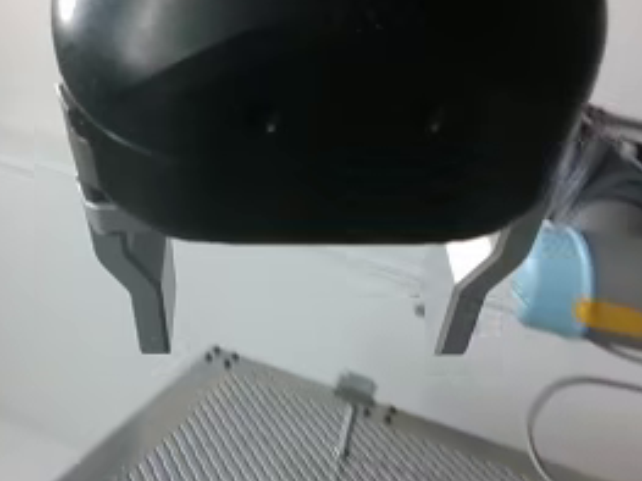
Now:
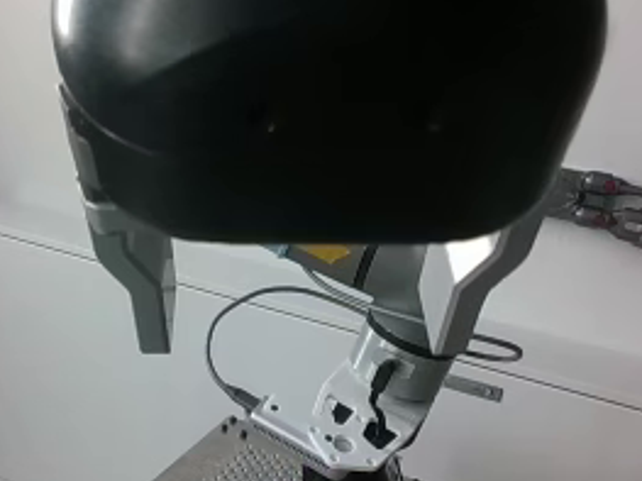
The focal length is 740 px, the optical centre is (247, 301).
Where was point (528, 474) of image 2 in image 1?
[498, 398]
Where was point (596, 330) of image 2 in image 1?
hidden
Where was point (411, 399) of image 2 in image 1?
moved
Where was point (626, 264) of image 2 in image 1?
hidden
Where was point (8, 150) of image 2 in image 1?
out of view
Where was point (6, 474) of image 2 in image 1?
out of view
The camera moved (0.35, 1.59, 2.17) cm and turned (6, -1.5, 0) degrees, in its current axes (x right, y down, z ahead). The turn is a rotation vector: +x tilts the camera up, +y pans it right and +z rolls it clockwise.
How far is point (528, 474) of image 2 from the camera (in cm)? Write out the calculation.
Same point in image 1: (498, 398)
Lens distortion: small
Corrected for the turn = (498, 398) rotated by (-6, 1.5, 0) degrees = (525, 480)
Parallax in y = 480 - 474 = 6 px, too small to triangulate
Estimated depth ≈ 138.4 cm
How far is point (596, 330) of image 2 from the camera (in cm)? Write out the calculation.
Same point in image 1: hidden, so can't triangulate
Estimated depth ≈ 155.1 cm
